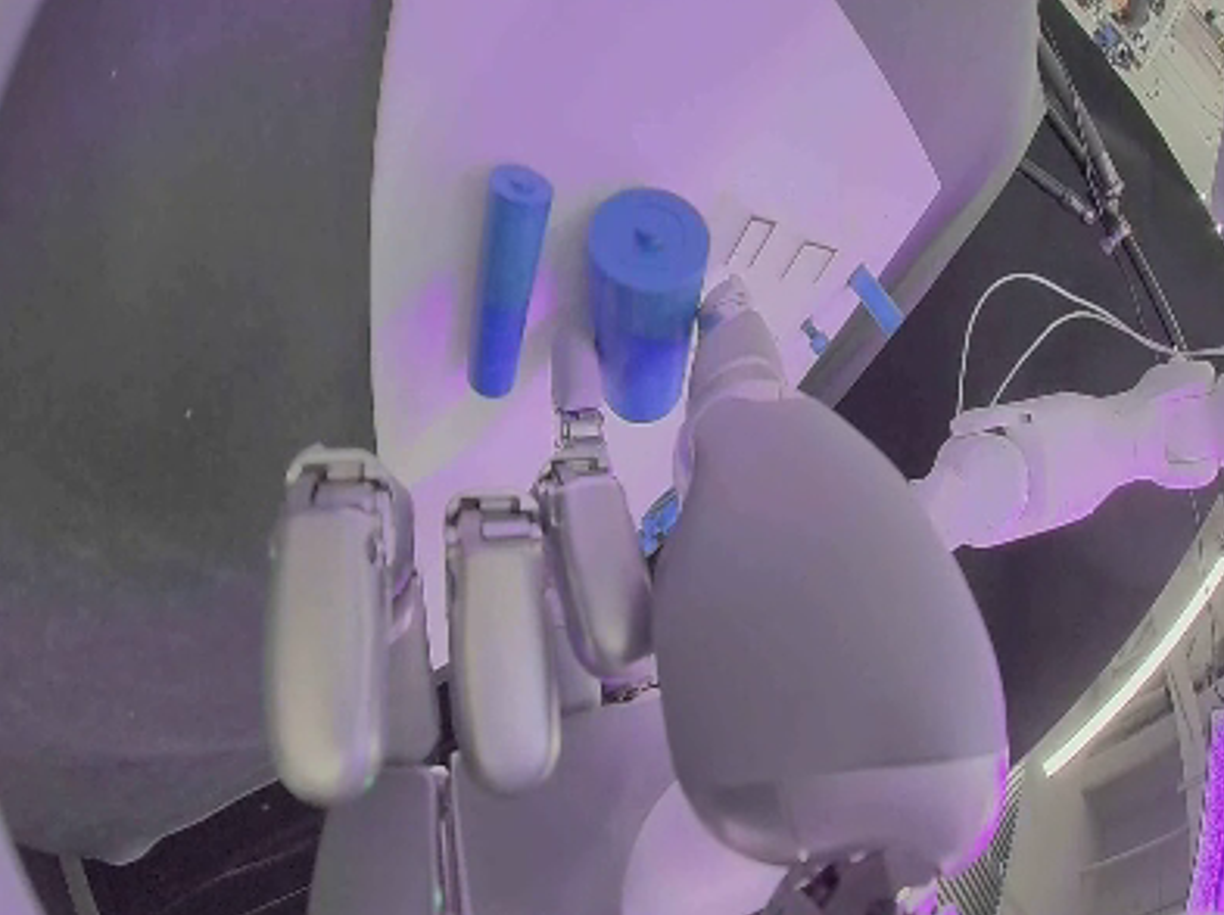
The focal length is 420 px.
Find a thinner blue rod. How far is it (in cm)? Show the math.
Location: (509, 272)
Opposite edges: (491, 397), (523, 169)
Span in pixels = sqrt((523 - 491)^2 + (397 - 169)^2) = 230 px
Actual span ≈ 4.9 cm
Distance = focal length * actual span / span in pixels = 420 * 4.9 / 230 = 8.9 cm
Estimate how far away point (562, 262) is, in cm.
11.3
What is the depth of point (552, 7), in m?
0.062
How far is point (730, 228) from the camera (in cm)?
14.6
